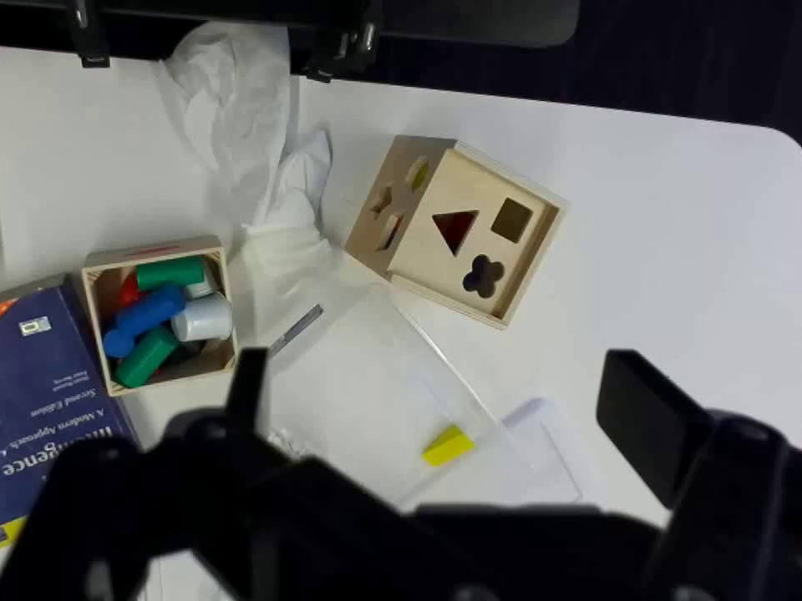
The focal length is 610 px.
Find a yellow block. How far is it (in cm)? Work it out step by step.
Location: (448, 446)
Endpoints: (430, 465), (463, 431)
Size in the image = sqrt((463 - 430)^2 + (465 - 431)^2) = 47 px
Actual size ≈ 6.3 cm
Distance from the camera = focal length * actual size / size in the image = 610 * 6.3 / 47 = 81.8 cm
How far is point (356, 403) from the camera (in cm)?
75.7
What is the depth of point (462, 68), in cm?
157.2
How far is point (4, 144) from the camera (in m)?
0.58
